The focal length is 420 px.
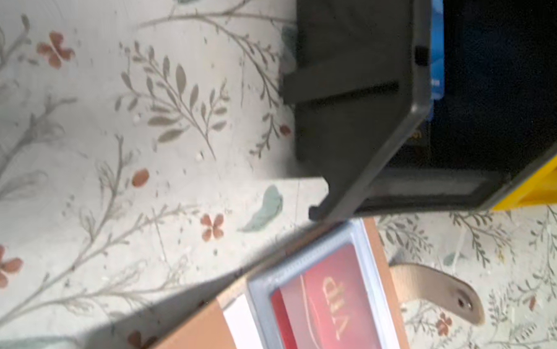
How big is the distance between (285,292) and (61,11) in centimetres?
14.4

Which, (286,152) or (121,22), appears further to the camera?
(286,152)

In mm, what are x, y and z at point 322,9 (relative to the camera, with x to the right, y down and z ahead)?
(19, -70, 187)

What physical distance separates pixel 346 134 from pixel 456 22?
0.12 meters

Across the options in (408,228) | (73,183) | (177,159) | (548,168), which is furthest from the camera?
(408,228)

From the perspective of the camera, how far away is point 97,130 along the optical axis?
0.15 m

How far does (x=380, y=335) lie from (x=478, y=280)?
103 millimetres

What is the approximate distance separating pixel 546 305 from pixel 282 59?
0.28 meters

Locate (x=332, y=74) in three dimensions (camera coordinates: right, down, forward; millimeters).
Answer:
(21, -39, 171)

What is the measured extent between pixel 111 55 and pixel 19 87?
0.04 m

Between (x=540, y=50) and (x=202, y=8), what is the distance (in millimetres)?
163

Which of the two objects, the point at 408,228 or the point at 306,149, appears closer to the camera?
the point at 306,149

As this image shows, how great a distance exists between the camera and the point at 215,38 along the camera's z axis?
0.18 metres

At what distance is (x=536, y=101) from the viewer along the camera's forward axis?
0.702ft

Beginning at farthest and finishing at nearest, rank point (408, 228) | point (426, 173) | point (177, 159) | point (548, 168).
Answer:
point (408, 228)
point (548, 168)
point (426, 173)
point (177, 159)

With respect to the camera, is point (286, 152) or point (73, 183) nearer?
point (73, 183)

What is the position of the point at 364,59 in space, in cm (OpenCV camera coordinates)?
(3.1, -4.0, 15.6)

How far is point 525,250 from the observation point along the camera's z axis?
327mm

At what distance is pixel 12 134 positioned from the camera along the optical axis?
13.8 cm

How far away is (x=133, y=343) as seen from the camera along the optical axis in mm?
165

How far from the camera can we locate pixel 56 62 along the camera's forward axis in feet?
0.48

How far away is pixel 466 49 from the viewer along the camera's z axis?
0.795 ft

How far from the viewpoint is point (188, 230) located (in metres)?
0.18
